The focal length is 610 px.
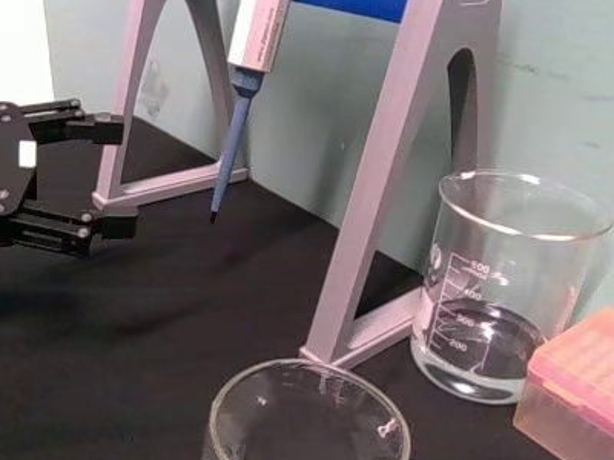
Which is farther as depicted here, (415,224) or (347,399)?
(415,224)

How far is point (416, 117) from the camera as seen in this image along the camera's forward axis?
12.86 inches

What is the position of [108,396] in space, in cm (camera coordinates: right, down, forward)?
(-11.3, 9.5, 33.5)

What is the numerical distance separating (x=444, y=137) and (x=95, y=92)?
618 mm

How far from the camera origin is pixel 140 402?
33.4 centimetres

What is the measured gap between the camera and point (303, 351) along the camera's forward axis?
14.89 inches

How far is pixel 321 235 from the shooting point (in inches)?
21.47

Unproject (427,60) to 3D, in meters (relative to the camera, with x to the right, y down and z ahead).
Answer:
(0.061, -0.086, 0.314)

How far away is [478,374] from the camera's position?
359 millimetres

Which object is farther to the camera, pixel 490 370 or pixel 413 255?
pixel 413 255

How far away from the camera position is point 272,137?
1.995 feet

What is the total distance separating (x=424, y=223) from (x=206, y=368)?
0.220 m

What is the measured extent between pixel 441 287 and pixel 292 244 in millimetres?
194

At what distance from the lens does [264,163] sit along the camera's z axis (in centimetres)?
62.6

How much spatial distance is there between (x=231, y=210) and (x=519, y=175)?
27.6cm

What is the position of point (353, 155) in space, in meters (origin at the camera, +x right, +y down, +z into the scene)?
(0.040, -0.064, 0.531)

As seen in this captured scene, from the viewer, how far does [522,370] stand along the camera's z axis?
0.354 metres

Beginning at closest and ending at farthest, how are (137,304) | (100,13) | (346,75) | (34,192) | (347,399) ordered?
(347,399), (34,192), (137,304), (346,75), (100,13)

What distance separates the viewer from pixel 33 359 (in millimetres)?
355

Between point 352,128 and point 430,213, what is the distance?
103 millimetres

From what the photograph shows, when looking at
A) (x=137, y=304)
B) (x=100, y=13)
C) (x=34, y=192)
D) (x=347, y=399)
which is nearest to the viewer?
(x=347, y=399)

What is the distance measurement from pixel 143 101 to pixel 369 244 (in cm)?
53.4

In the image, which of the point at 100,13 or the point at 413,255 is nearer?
the point at 413,255
